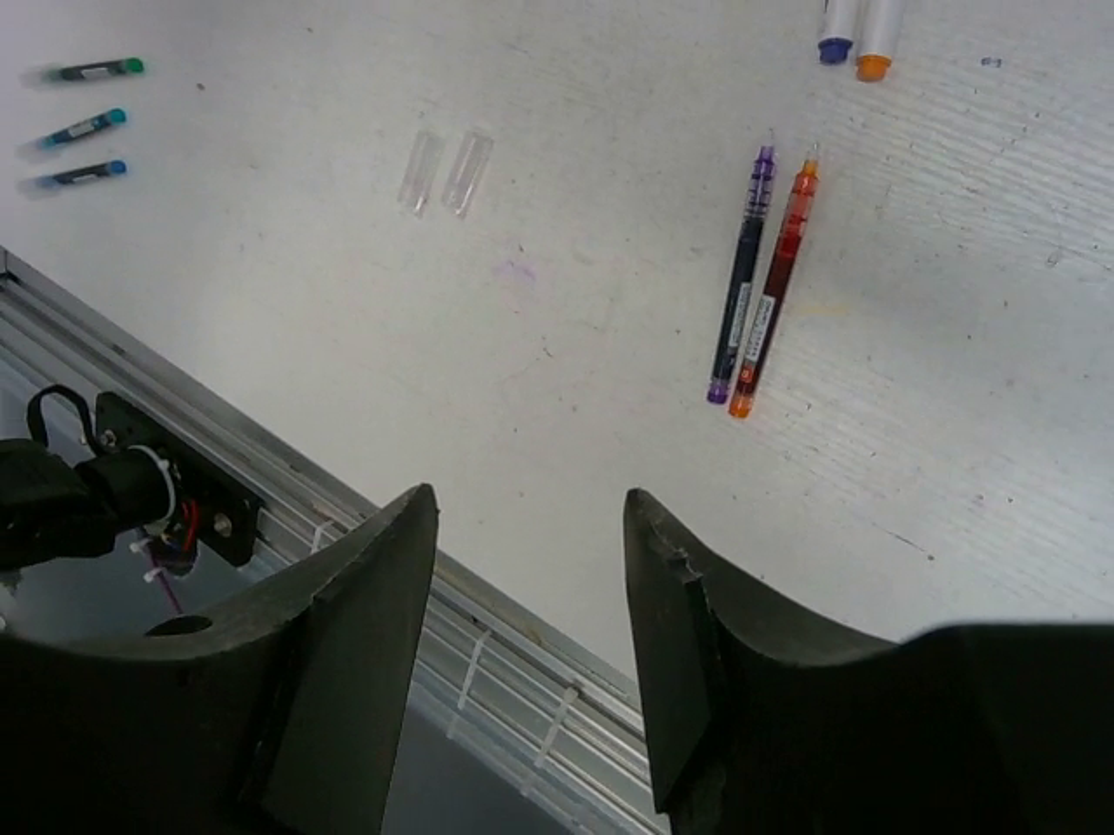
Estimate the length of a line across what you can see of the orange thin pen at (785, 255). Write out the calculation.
Actual span ≈ 12.2 cm
Edges: (737, 417), (818, 145)
Span in pixels = sqrt((818 - 737)^2 + (417 - 145)^2) = 284 px
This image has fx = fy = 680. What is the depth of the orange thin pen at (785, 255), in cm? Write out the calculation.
Distance = focal length * actual span / span in pixels = 680 * 12.2 / 284 = 29.2 cm
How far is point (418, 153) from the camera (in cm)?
38.0
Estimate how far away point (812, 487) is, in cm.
32.0
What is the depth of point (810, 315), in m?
0.303
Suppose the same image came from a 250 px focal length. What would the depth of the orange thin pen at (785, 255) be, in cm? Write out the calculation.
Distance = focal length * actual span / span in pixels = 250 * 12.2 / 284 = 10.7 cm
